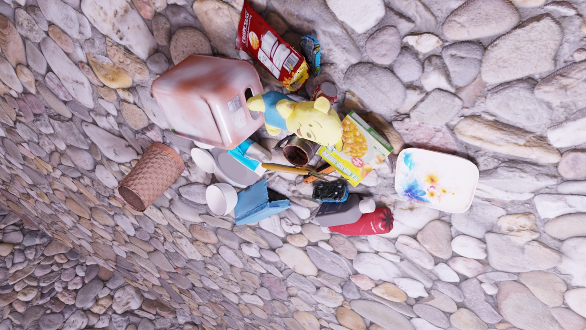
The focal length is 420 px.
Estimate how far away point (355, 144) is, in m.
1.003
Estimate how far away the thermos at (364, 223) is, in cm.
123.3
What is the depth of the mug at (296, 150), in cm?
107.8
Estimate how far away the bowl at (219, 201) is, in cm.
145.3
